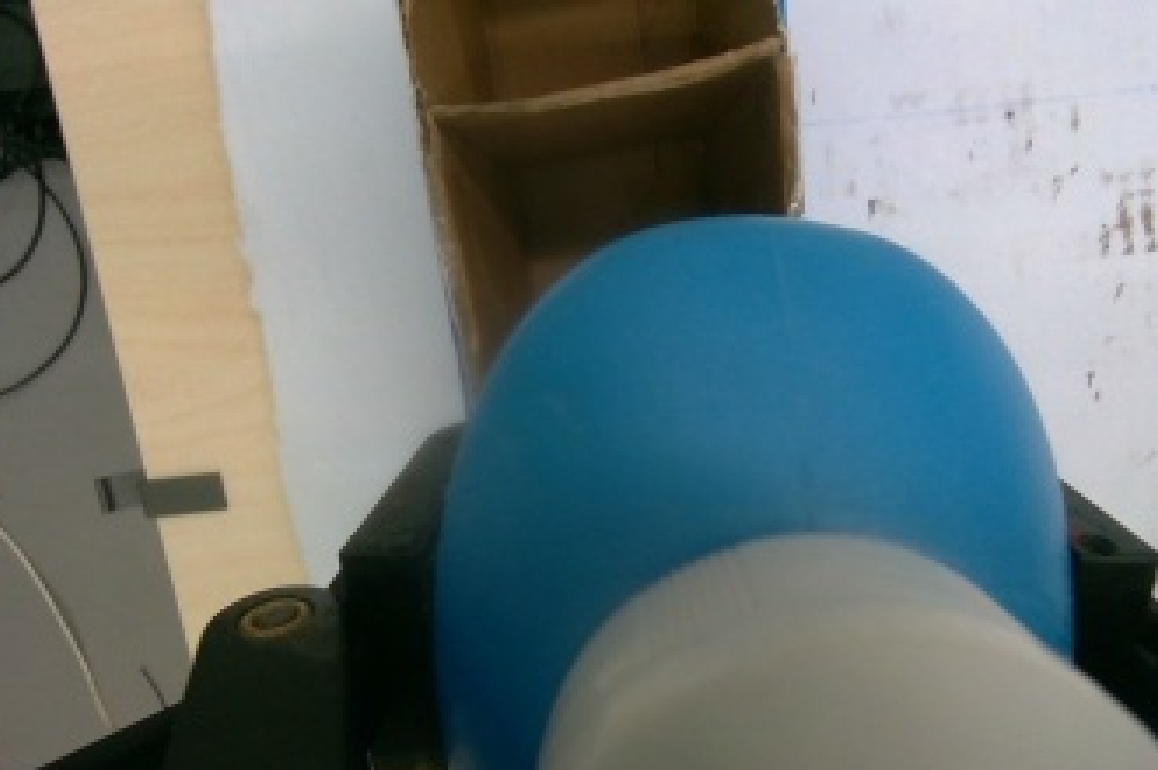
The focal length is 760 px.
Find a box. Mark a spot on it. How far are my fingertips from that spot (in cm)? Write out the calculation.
Where the fingertips would meet: at (701, 471), depth ≈ 11.4 cm
Box: at (606, 110), depth ≈ 22.5 cm
Ahead = object depth − fingertip depth = 22.5 − 11.4 = 11.1 cm
Right of the fingertips ≈ -1.9 cm
Down from the fingertips ≈ -10.0 cm
Straight-line distance = √(ahead² + right² + down²) = √(11.1² + (-1.9)² + (-10.0)²) = 15.1 cm
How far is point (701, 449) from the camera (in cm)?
7.8
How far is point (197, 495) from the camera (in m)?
0.413
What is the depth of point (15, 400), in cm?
107.0
